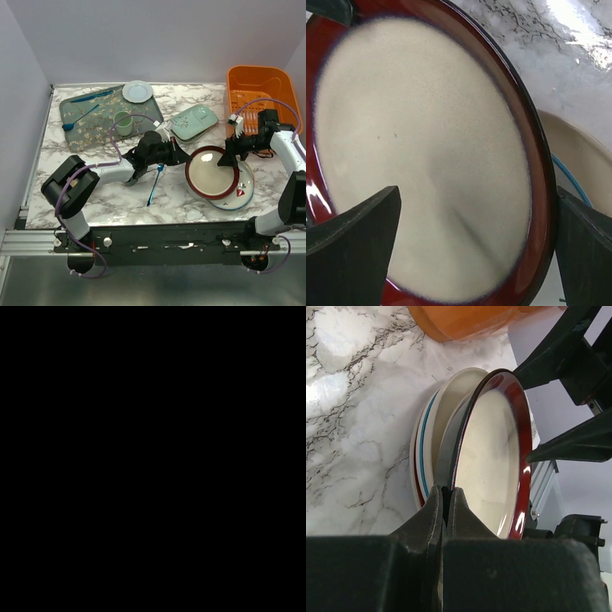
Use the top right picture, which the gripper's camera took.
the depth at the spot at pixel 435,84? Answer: I'd say 158 millimeters.
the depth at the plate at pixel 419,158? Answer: I'd say 179 millimeters.
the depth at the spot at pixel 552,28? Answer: I'd say 236 millimeters.
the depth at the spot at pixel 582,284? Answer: I'd say 95 millimeters.
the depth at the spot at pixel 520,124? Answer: I'd say 130 millimeters.
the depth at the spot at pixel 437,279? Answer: I'd say 188 millimeters.
